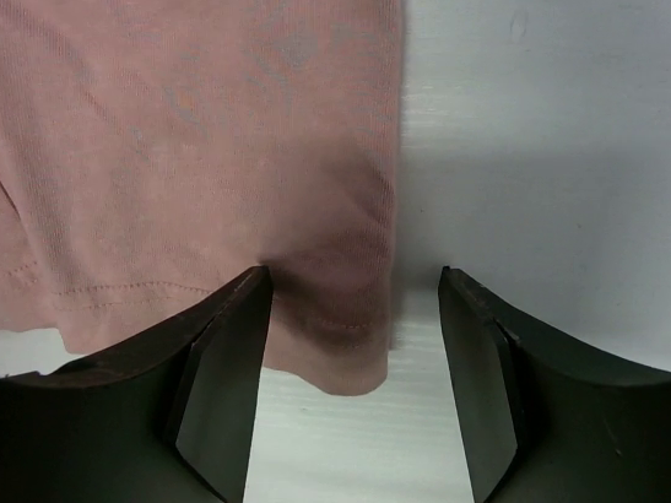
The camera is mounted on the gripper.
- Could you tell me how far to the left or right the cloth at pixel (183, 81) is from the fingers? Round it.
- The TCP must translate sideways to align with the cloth at pixel (183, 81), by 5 cm to the left.
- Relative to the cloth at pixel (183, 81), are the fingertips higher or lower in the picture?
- In the picture, the fingertips appear lower than the cloth at pixel (183, 81).
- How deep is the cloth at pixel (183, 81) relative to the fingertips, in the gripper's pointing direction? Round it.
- The approach-axis offset between the TCP and the cloth at pixel (183, 81) is 4 cm.
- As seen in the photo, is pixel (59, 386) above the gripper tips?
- No.
